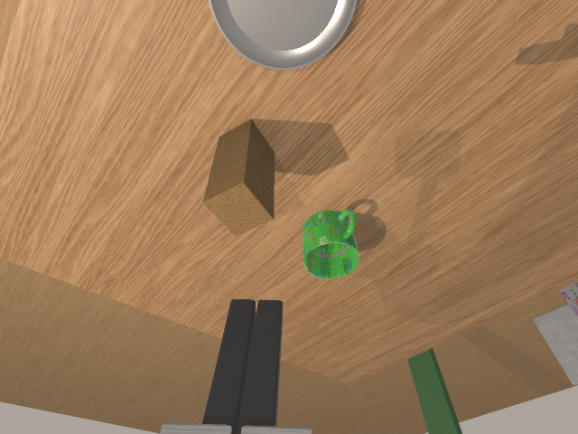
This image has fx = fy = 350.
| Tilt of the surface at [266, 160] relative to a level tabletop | 90° |
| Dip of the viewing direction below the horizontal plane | 48° |
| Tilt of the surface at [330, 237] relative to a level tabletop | 90° |
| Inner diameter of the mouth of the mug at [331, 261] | 3.3 inches |
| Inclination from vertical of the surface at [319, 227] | 3° |
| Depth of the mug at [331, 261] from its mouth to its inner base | 2.8 inches |
